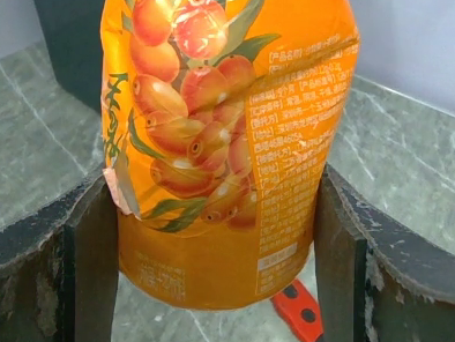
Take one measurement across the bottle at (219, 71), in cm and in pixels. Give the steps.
Physical size ≈ 5.5 cm
Endpoints: (103, 71), (352, 71)
Size in the image = 352 - 103 = 249 px
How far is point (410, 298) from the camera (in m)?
0.061
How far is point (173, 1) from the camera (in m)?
0.094
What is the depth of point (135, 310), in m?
0.458
